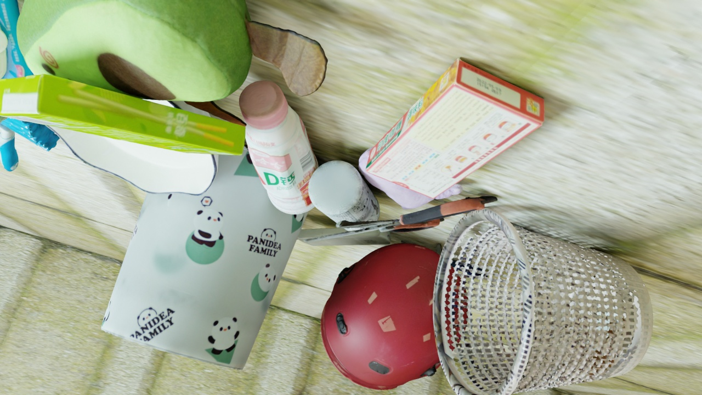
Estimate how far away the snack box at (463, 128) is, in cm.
42.5
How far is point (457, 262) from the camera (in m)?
0.853
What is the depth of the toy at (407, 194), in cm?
53.3
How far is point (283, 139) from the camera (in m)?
0.488
